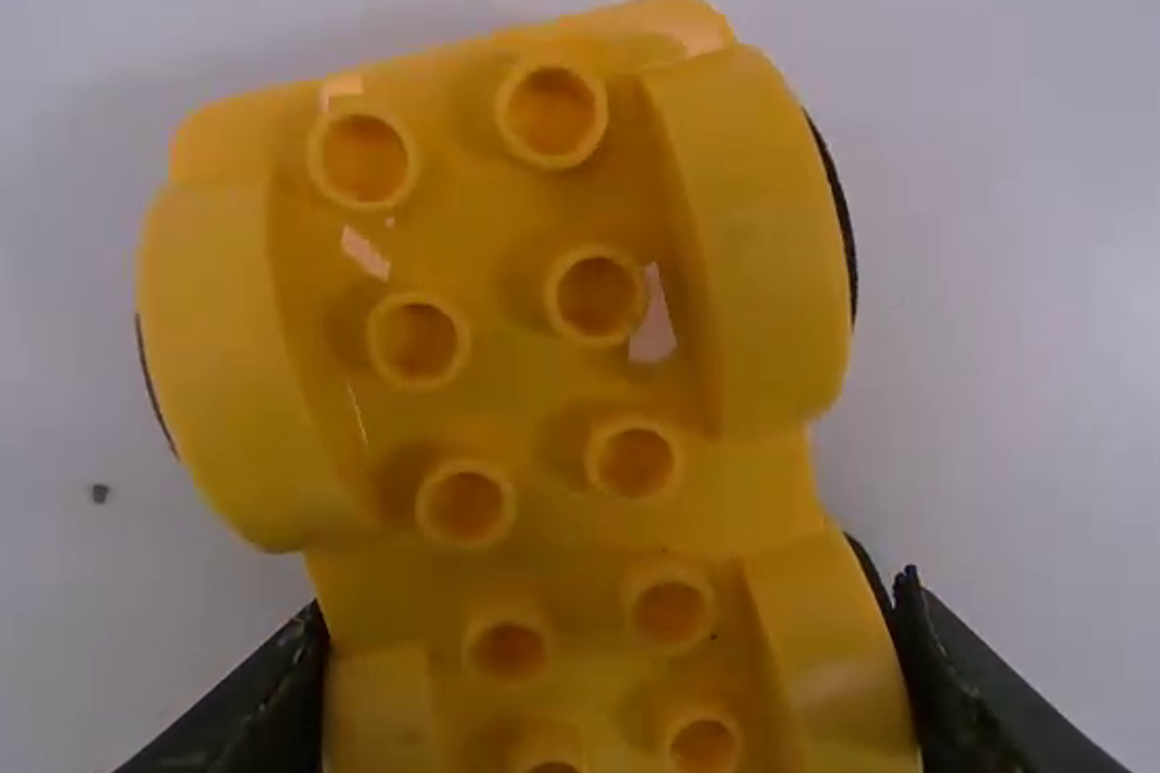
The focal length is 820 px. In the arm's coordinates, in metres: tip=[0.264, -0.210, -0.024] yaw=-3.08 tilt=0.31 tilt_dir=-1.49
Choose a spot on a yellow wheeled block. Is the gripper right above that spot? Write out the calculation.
Yellow wheeled block: at (497, 300)
Where the gripper would land: (581, 649)
Offset right in the picture: about -0.006 m
Offset up in the picture: about 0.042 m
Picture right, in the arm's axes = (cos(yaw), sin(yaw)) = (cos(-3.08), sin(-3.08)) = (-0.998, -0.062)
Picture up, in the arm's axes = (-sin(yaw), cos(yaw)) = (0.062, -0.998)
Move = offset right * picture right + offset up * picture up = -0.006 * (-0.998, -0.062) + 0.042 * (0.062, -0.998) = (0.009, -0.042) m
New position = tip + move = (0.264, -0.210) + (0.009, -0.042) = (0.273, -0.252) m
Length of the move = sqrt(0.009^2 + (-0.042)^2) = 0.043 m
Lined up (within 0.02 m)? 0.043 >= 0.02, so no
